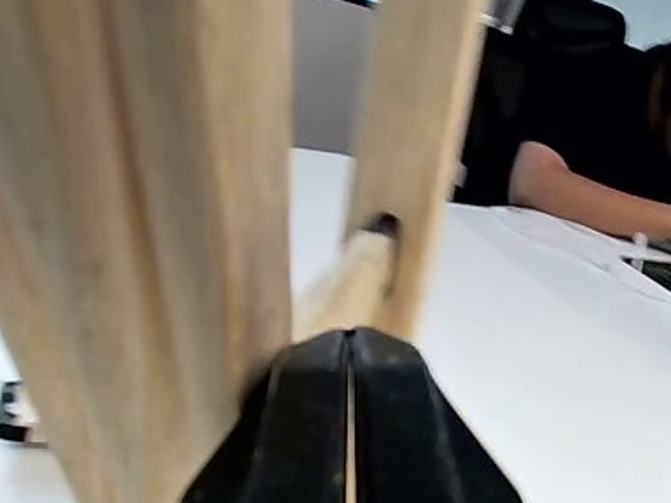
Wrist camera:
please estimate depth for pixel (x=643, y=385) It's roughly 44.5 cm from the lens.
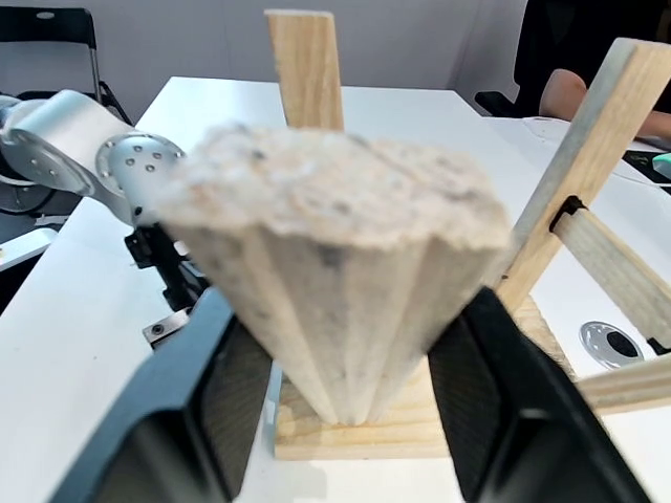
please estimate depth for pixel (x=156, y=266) It's roughly 22.1 cm from the lens.
